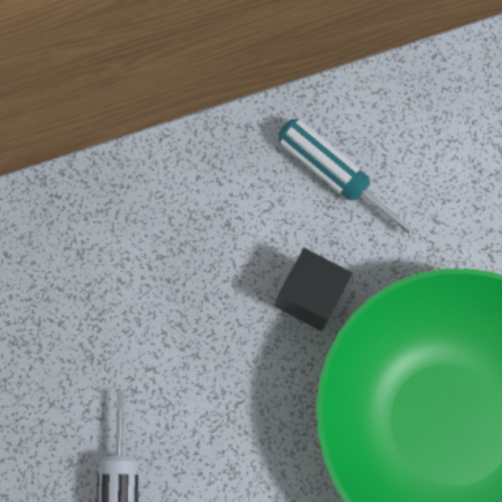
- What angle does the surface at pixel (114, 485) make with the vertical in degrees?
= 82
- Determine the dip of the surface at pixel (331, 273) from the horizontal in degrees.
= 0
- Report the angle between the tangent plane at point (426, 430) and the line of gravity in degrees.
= 90
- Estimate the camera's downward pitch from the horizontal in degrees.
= 73
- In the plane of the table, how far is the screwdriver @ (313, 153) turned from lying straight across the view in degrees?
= 42
